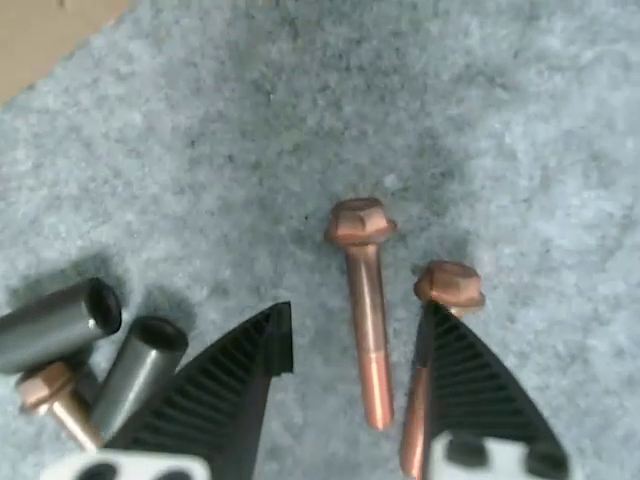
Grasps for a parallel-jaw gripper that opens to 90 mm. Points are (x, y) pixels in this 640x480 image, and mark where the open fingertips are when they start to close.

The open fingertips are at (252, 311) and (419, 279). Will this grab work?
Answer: No

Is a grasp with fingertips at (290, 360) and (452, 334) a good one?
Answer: Yes

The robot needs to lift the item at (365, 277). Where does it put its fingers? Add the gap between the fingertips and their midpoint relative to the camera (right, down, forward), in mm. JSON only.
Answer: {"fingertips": [[306, 326], [426, 329]], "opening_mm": 39, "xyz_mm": [16, 28, 145]}

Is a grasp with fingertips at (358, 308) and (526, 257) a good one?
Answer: No

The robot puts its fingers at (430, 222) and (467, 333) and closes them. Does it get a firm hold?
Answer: Yes

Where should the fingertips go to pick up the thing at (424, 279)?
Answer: [[430, 329], [459, 224]]

